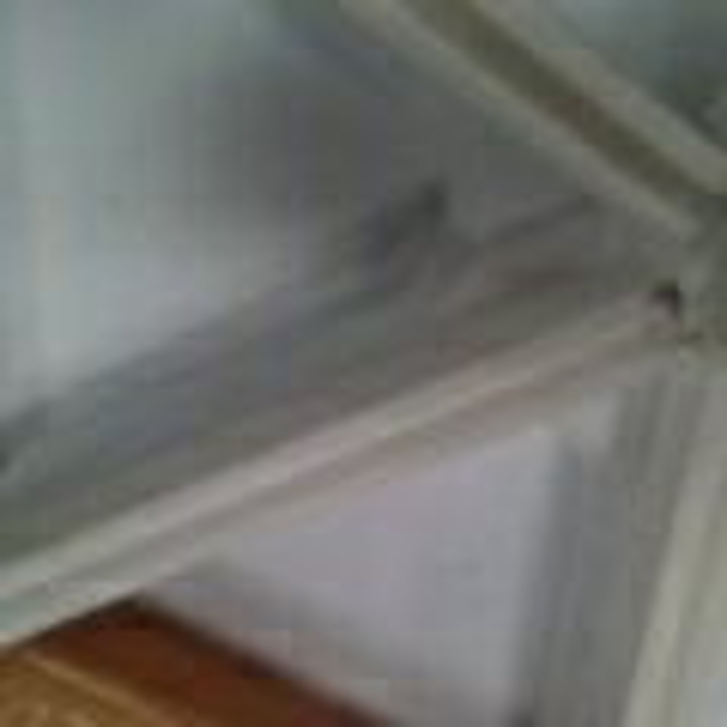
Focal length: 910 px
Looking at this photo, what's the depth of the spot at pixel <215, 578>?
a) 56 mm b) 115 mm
b
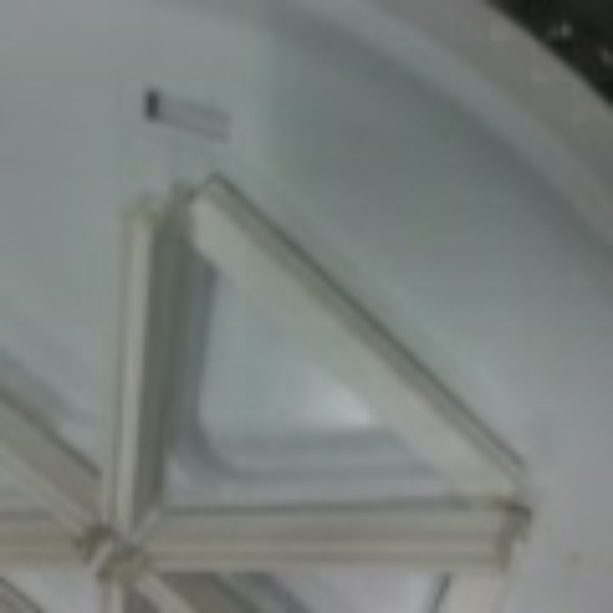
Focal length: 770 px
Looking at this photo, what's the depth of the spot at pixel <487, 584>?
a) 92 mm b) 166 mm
b
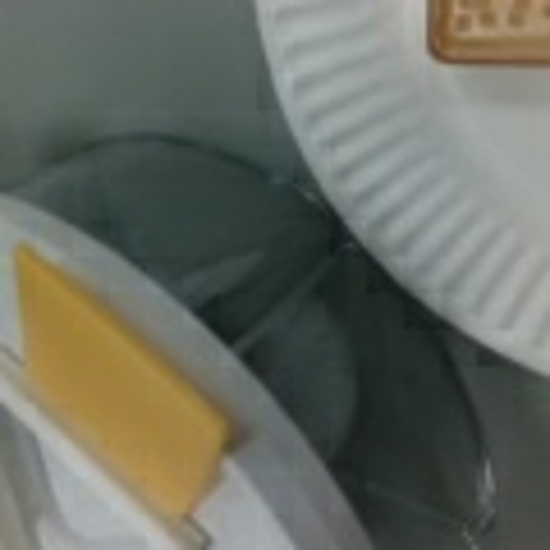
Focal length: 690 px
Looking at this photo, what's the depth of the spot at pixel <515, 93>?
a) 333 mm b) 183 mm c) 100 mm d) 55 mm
b
